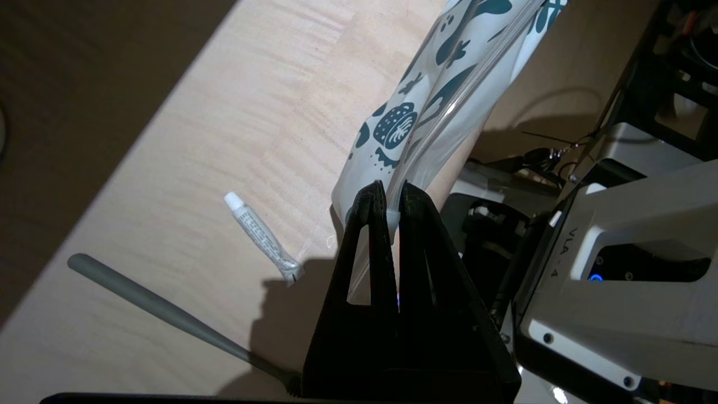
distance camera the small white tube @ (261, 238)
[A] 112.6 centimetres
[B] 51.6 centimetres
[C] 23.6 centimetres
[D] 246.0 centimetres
C
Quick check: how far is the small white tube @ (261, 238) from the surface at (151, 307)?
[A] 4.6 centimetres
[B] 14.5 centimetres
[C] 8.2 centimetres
C
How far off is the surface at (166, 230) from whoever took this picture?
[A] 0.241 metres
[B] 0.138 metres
A
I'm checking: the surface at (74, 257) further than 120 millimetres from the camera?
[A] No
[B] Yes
B
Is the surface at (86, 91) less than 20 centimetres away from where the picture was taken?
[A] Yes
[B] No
B
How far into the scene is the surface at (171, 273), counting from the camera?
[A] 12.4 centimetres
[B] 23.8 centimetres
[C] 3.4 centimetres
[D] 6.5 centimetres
B
